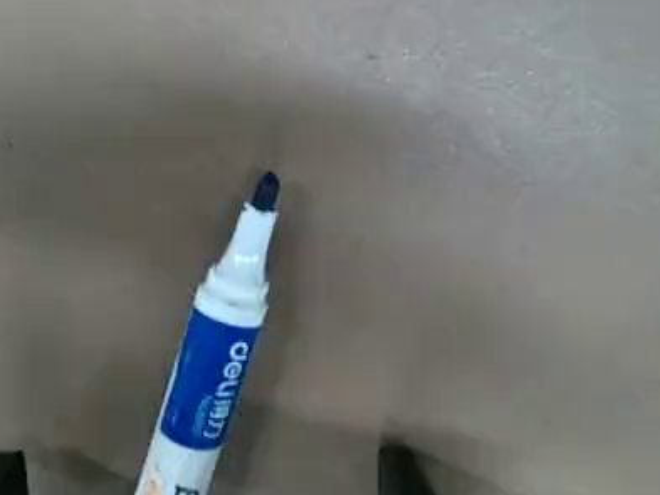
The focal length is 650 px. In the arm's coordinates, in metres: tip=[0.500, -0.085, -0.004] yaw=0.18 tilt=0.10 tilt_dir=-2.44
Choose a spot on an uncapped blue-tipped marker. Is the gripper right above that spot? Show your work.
Uncapped blue-tipped marker: at (210, 363)
Spot straight below the gripper: (208, 458)
Gap right in the picture ≈ 0.004 m
Gap up in the picture ≈ 0.032 m
Picture right, in the arm's axes = (cos(yaw), sin(yaw)) = (cos(0.18), sin(0.18)) = (0.984, 0.179)
Picture up, in the arm's axes = (-sin(yaw), cos(yaw)) = (-0.179, 0.984)
Move = gap right * picture right + gap up * picture up = 0.004 * (0.984, 0.179) + 0.032 * (-0.179, 0.984) = (-0.002, 0.032) m
Target = tip + move = (0.500, -0.085) + (-0.002, 0.032) = (0.498, -0.053) m
Length of the move = sqrt((-0.002)^2 + 0.032^2) = 0.032 m
Lined up (within 0.02 m)? 0.032 >= 0.02, so no
